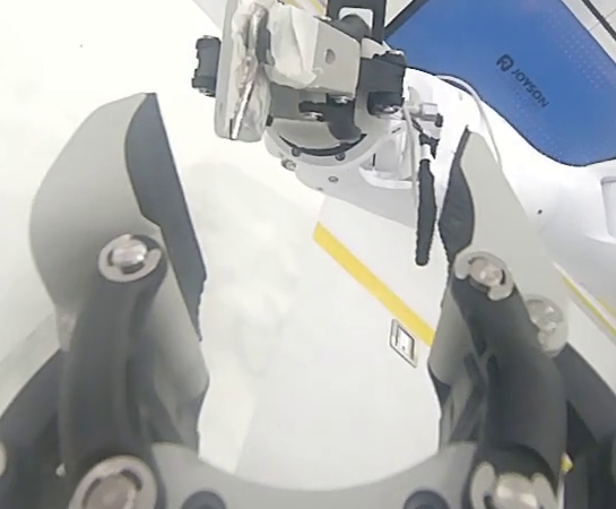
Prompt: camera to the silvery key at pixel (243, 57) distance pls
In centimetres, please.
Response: 14.8

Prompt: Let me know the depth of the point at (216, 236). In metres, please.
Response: 0.441

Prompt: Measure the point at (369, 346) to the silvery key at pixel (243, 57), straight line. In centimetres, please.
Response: 156.5

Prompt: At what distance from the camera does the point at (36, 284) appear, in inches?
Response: 12.0

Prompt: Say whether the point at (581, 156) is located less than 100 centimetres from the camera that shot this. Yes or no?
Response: no

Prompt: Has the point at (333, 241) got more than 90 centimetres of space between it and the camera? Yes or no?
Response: yes

